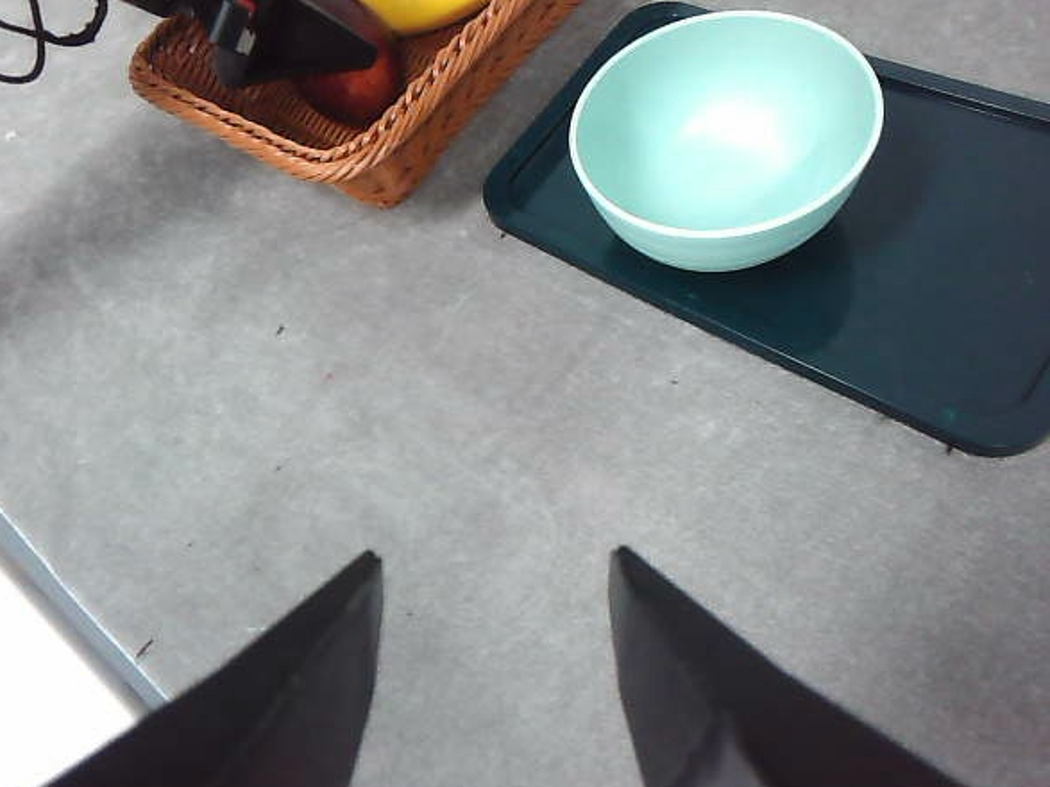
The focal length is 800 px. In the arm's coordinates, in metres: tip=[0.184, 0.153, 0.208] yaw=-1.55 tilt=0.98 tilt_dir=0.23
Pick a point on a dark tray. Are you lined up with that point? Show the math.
Dark tray: pixel (913, 308)
Where the gripper would land if it went straight down: (654, 759)
Error right in the picture ≈ 0.120 m
Error up in the picture ≈ 0.161 m
Picture right, in the arm's axes = (cos(yaw), sin(yaw)) = (cos(-1.55), sin(-1.55)) = (0.021, -1.000)
Picture up, in the arm's axes = (-sin(yaw), cos(yaw)) = (1.000, 0.021)
Move = error right · picture right + error up · picture up = 0.120 · (0.021, -1.000) + 0.161 · (1.000, 0.021) = (0.164, -0.117) m
Target = tip + move = (0.184, 0.153) + (0.164, -0.117) = (0.348, 0.036) m
Distance to move = √(0.164² + (-0.117)²) = 0.201 m
Lined up (within 0.02 m)? 0.201 ≥ 0.02, so no
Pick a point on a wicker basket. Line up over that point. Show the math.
Wicker basket: pixel (455, 63)
Where the gripper would land if it went straight down: (654, 759)
Error right in the picture ≈ -0.053 m
Error up in the picture ≈ 0.288 m
Picture right, in the arm's axes = (cos(yaw), sin(yaw)) = (cos(-1.55), sin(-1.55)) = (0.021, -1.000)
Picture up, in the arm's axes = (-sin(yaw), cos(yaw)) = (1.000, 0.021)
Move = error right · picture right + error up · picture up = -0.053 · (0.021, -1.000) + 0.288 · (1.000, 0.021) = (0.287, 0.059) m
Target = tip + move = (0.184, 0.153) + (0.287, 0.059) = (0.471, 0.212) m
Distance to move = √(0.287² + 0.059²) = 0.293 m
Lined up already (within 0.02 m)? 0.293 ≥ 0.02, so no
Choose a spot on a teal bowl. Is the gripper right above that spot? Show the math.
Teal bowl: pixel (721, 138)
Where the gripper would land if it went straight down: (654, 759)
Error right in the picture ≈ 0.060 m
Error up in the picture ≈ 0.257 m
Picture right, in the arm's axes = (cos(yaw), sin(yaw)) = (cos(-1.55), sin(-1.55)) = (0.021, -1.000)
Picture up, in the arm's axes = (-sin(yaw), cos(yaw)) = (1.000, 0.021)
Move = error right · picture right + error up · picture up = 0.060 · (0.021, -1.000) + 0.257 · (1.000, 0.021) = (0.258, -0.055) m
Target = tip + move = (0.184, 0.153) + (0.258, -0.055) = (0.442, 0.098) m
Distance to move = √(0.258² + (-0.055)²) = 0.264 m
Lined up (within 0.02 m)? 0.264 ≥ 0.02, so no
